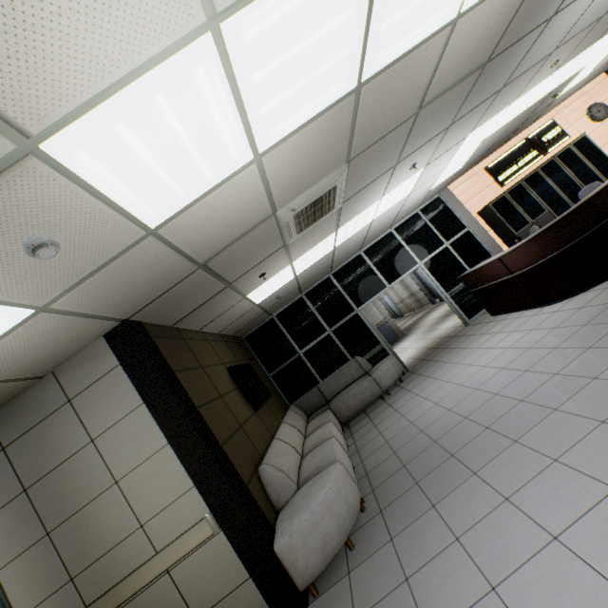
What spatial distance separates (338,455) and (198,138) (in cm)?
383

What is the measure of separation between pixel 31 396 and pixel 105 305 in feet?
4.89

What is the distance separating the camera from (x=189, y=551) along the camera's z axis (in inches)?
113

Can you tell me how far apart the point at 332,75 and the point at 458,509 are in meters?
3.61

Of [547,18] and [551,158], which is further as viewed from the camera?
[551,158]

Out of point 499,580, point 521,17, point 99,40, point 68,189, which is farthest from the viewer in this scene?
point 521,17

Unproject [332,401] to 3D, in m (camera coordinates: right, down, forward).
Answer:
(0.68, 2.35, 7.34)

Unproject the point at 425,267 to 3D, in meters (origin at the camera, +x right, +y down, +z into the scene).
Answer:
(3.29, -0.99, 8.26)

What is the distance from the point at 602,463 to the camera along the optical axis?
7.02 feet

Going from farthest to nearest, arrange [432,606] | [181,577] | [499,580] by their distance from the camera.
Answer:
[181,577] > [432,606] > [499,580]

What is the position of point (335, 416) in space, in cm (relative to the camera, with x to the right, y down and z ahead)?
(73, 258, 698)

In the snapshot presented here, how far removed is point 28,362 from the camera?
2.78 m

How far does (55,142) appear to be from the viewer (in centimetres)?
140

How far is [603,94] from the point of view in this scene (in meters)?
8.72

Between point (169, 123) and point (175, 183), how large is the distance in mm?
452

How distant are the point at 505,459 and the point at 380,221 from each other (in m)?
5.32

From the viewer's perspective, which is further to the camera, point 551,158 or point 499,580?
point 551,158

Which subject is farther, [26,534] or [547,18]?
[547,18]

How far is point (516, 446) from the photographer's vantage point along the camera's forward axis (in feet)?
9.36

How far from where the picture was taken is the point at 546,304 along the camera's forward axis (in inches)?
213

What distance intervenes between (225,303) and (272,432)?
7.75 ft

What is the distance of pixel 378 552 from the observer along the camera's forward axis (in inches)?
111

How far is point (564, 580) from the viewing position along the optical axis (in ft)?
5.51
